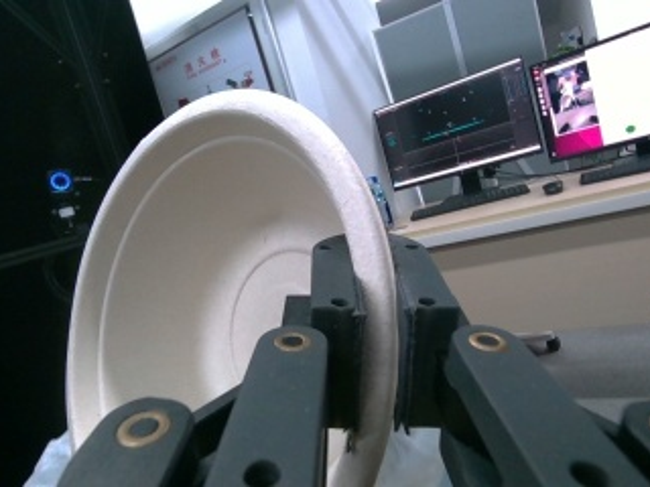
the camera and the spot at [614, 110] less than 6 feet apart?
Yes

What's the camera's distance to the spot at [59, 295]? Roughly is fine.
About 5 feet

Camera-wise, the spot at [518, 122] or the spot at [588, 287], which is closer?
The spot at [588, 287]

